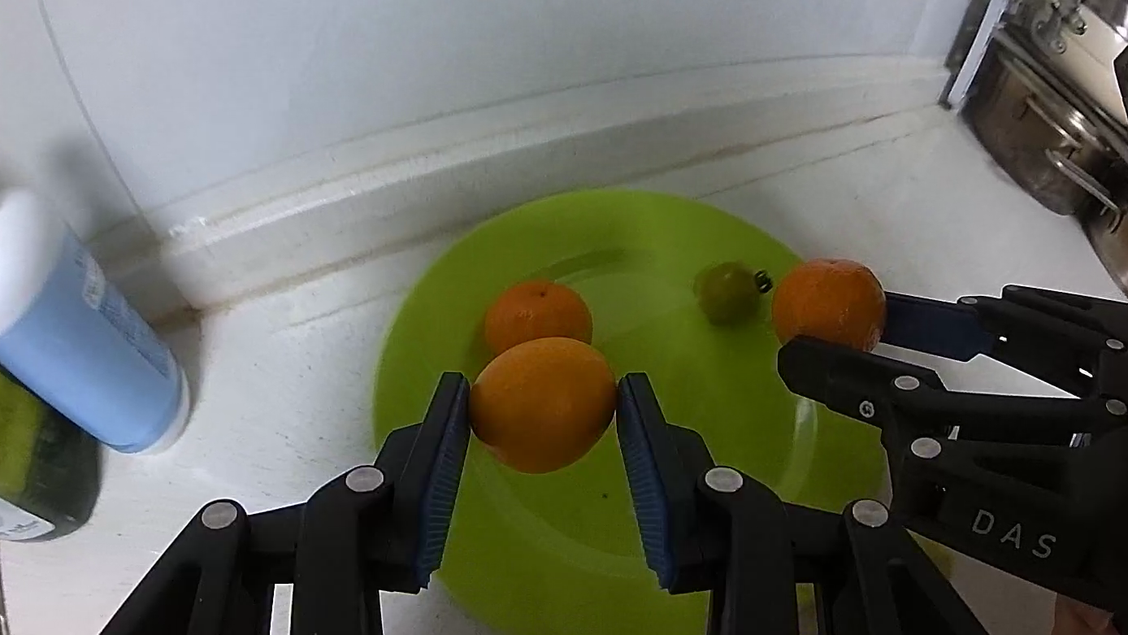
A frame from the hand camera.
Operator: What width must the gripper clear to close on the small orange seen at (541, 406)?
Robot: Edge to edge, the small orange seen at (541, 406) spans 3.5 centimeters.
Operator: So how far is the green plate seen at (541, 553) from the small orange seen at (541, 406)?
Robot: In the real scene, the green plate seen at (541, 553) and the small orange seen at (541, 406) are separated by 8.7 centimeters, point to point.
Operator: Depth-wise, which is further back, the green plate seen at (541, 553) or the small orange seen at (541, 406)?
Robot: Of the green plate seen at (541, 553) and the small orange seen at (541, 406), the camera is farther from the green plate.
